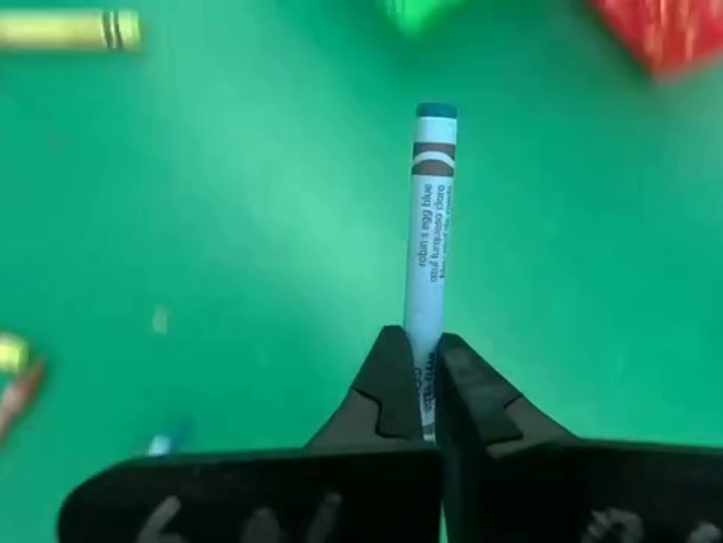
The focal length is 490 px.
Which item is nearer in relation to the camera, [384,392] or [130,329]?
[384,392]

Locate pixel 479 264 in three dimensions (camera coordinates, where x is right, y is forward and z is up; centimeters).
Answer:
(6.6, 27.1, 0.4)

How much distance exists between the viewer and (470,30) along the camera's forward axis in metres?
0.29

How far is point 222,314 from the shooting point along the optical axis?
0.24m

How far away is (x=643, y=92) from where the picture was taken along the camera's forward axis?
12.17 inches

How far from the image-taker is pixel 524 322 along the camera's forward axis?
0.883 feet

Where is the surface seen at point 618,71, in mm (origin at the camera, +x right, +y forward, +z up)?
(166, 309, 129)

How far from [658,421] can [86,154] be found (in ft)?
1.12

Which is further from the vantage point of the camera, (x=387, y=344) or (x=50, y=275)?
(x=50, y=275)

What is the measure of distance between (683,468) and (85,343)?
25.0 centimetres

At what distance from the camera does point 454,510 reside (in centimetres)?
7.7

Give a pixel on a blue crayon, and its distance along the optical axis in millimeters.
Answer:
[431,227], 100 millimeters

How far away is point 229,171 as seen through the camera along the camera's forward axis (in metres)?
0.26

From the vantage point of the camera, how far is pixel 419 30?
0.28 meters

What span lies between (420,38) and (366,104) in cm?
5.6

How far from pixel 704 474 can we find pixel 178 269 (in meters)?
0.24

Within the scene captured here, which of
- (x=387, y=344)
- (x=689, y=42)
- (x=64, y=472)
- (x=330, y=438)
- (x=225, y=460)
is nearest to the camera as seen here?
(x=225, y=460)

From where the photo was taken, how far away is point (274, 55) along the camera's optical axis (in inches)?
10.75
